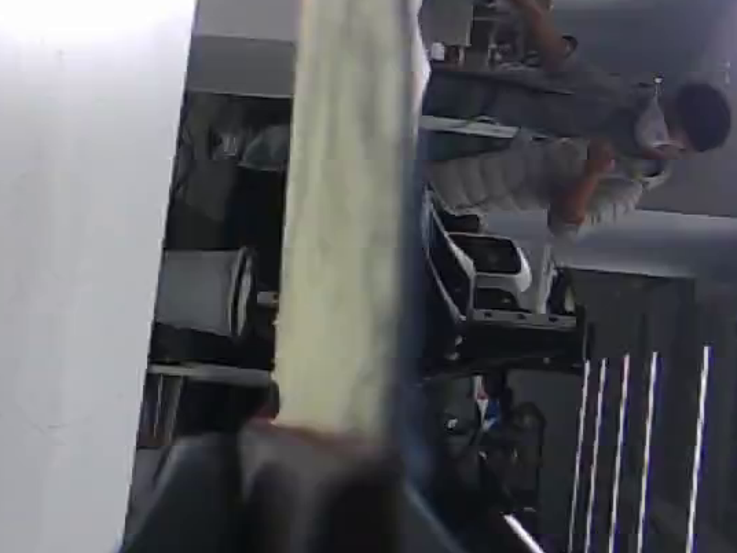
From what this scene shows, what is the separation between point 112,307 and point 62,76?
169 millimetres

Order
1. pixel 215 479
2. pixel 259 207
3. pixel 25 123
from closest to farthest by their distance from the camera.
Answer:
pixel 215 479 → pixel 25 123 → pixel 259 207

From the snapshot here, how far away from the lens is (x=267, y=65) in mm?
2408

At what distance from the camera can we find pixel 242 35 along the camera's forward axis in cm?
227.3

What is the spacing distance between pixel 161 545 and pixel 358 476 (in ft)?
0.06

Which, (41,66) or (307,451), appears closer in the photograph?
(307,451)

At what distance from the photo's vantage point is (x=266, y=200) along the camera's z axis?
418.2cm

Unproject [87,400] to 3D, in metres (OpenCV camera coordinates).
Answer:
(-0.159, 0.071, 0.694)

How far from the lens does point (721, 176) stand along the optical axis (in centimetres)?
481.8

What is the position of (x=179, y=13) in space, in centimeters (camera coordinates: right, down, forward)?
(-12.4, -17.4, 80.3)

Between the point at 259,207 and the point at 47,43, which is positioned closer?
the point at 47,43

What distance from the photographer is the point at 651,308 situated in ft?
17.00

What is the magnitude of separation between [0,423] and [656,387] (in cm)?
479.7

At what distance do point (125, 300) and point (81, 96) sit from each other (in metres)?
0.16

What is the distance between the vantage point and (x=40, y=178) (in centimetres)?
58.6

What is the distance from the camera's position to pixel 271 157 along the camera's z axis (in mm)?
4104

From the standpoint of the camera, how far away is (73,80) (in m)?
0.62
